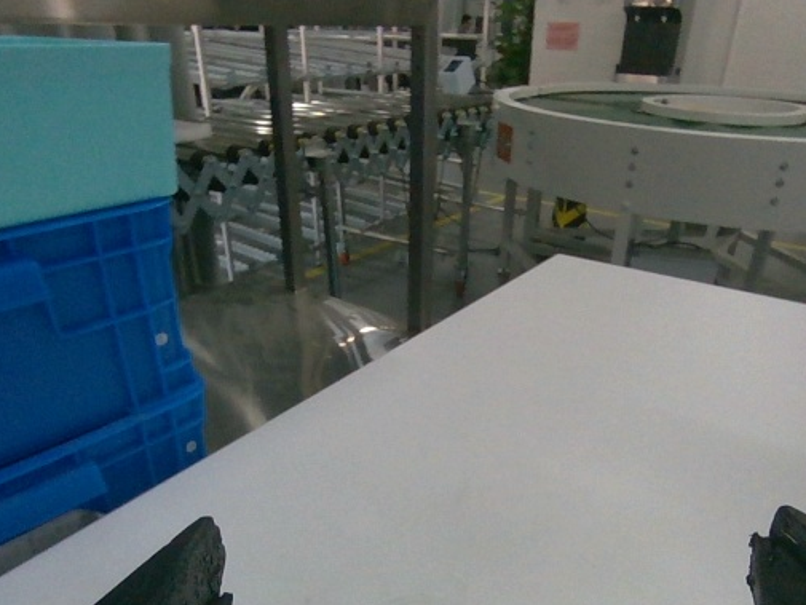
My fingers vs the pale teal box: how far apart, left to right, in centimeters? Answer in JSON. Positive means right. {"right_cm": -25.4}
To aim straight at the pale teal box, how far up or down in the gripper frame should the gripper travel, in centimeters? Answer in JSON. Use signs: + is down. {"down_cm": -1.0}
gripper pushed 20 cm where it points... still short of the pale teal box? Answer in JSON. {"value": true}
